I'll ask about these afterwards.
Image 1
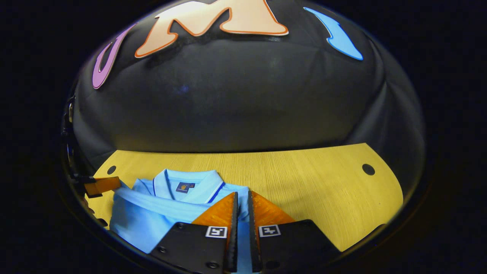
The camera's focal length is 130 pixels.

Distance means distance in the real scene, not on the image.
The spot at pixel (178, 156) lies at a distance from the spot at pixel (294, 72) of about 14.8 in.
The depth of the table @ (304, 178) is 8.7 in.
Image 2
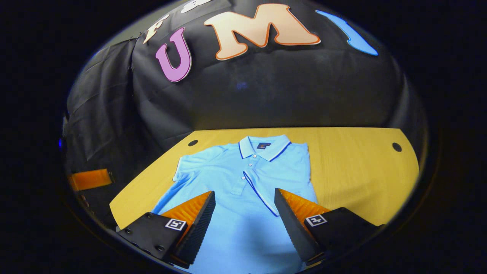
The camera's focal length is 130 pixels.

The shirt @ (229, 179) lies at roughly 10.8 in from the camera.
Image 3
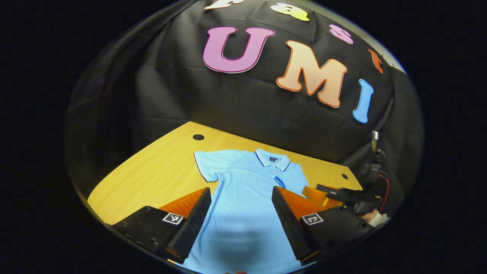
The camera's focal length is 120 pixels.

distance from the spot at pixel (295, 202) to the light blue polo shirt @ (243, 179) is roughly 10.4 in
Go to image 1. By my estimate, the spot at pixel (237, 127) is 10.9 in from the camera.
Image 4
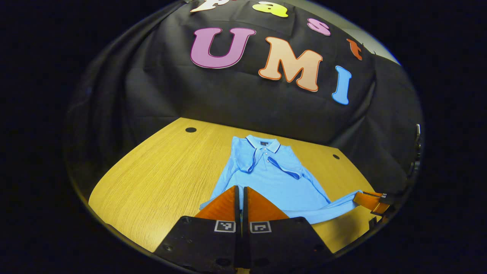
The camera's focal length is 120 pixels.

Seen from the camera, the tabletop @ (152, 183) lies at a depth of 9.1 in.
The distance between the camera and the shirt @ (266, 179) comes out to 13.3 in.
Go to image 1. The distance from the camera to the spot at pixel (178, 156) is 12.1 in.
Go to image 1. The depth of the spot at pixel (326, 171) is 9.0 in.
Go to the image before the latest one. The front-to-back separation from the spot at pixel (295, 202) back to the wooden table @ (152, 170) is 6.8 in.
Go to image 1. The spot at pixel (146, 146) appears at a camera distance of 11.3 in.
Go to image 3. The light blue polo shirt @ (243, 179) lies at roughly 14.0 in from the camera.
